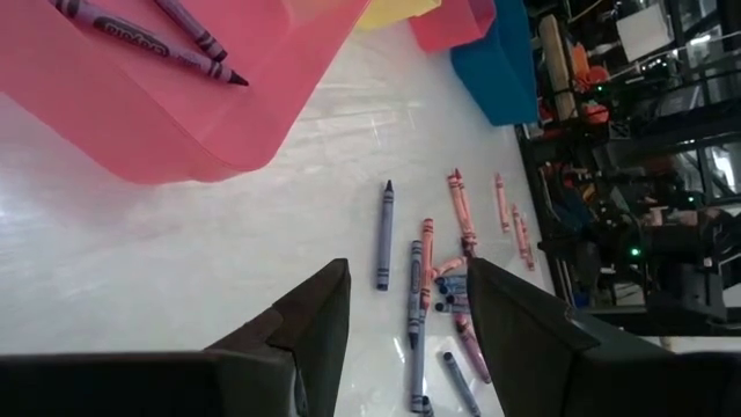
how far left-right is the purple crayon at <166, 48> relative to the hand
10.5 cm left.
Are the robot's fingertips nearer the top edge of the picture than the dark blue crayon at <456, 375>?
Yes.
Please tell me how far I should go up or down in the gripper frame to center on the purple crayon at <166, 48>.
6.8 cm up.
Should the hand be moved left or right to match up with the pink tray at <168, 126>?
Left.
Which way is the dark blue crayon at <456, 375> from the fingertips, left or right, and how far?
6.8 cm right.
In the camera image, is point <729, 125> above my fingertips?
Yes.
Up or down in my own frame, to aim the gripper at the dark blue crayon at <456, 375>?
Down.
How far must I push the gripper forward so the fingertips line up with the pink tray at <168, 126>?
1.4 cm.
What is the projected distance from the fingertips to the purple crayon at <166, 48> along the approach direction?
8.7 cm.
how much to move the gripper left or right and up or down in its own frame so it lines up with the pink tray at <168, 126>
7.0 cm left, 4.2 cm up.
